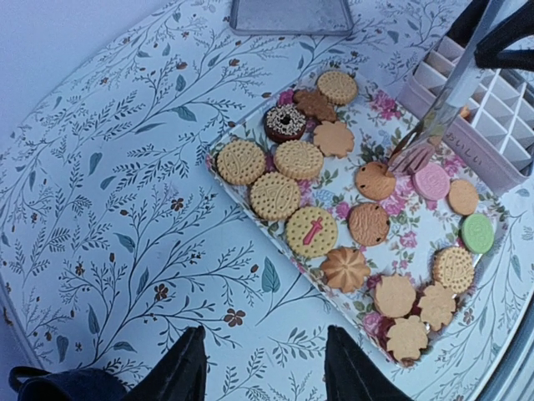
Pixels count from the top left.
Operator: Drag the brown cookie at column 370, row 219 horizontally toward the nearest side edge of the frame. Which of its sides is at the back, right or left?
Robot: left
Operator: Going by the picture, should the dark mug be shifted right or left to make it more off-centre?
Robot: left
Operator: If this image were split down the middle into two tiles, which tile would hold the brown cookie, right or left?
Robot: right
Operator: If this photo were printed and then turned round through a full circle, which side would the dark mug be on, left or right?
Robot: left
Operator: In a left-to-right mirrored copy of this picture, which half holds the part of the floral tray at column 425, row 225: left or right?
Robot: left
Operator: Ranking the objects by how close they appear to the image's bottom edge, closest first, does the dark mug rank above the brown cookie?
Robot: yes
